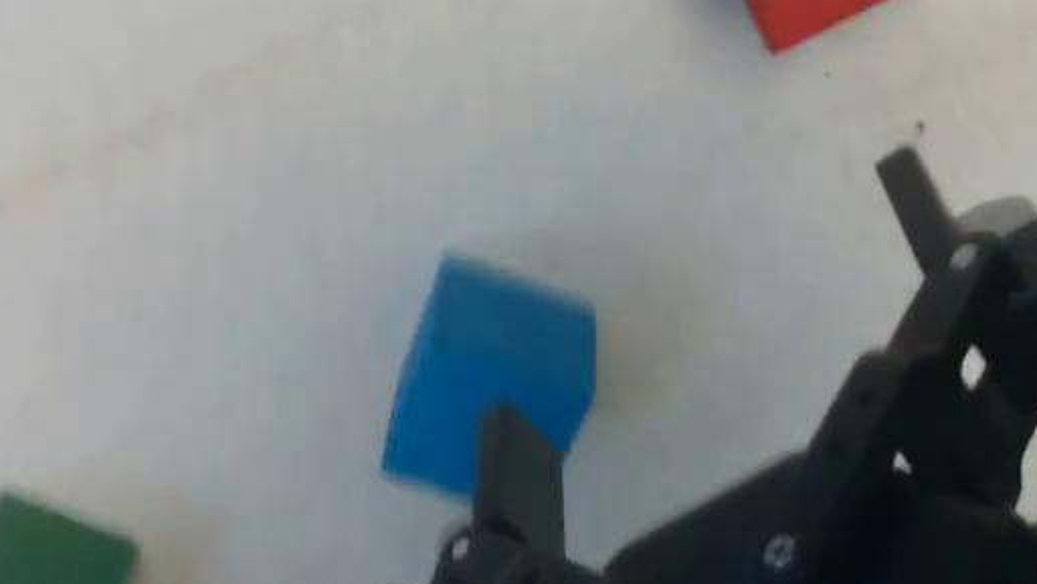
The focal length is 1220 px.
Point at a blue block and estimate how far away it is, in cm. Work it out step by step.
Location: (492, 374)
Edges: (458, 493), (533, 284)
Size in pixels = √((533 - 458)² + (493 - 284)²) = 222 px
True size ≈ 6.8 cm
Distance from the camera = focal length · true size / size in pixels = 1220 · 6.8 / 222 = 37.4 cm
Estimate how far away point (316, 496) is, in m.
0.428
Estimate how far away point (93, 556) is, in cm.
42.8
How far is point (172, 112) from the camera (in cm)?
35.0
